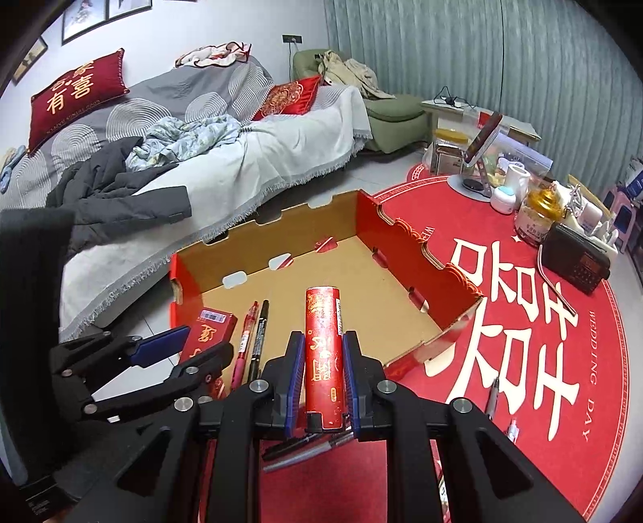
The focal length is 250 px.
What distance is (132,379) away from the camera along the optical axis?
66.0 cm

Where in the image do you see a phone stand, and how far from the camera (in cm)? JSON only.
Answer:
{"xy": [478, 160], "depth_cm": 45.4}

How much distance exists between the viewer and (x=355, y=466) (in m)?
0.186

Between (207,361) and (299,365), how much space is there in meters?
0.070

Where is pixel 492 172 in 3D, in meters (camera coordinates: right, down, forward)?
(0.476, -0.291, 0.541)

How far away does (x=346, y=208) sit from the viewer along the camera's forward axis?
1.227 feet

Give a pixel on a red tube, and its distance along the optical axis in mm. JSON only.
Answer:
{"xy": [322, 345], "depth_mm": 115}

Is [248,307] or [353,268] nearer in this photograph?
[248,307]

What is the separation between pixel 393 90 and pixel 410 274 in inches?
97.81

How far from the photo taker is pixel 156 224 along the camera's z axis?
651mm

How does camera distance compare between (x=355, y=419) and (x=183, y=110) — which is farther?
(x=183, y=110)

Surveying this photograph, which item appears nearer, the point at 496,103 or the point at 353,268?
the point at 353,268

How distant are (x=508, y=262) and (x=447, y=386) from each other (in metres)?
0.267

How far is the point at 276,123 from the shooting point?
1.015m

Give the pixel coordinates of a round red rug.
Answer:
[563,362]

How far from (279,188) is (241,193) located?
9.23 inches

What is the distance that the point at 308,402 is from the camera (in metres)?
0.104

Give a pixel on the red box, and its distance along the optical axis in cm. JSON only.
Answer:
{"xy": [207, 334], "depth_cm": 16.0}

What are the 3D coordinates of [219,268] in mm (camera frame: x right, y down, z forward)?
(-154, -10, 342)

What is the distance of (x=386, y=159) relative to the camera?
177.1cm

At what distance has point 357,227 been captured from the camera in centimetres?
40.2

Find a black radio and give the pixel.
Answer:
(579, 262)
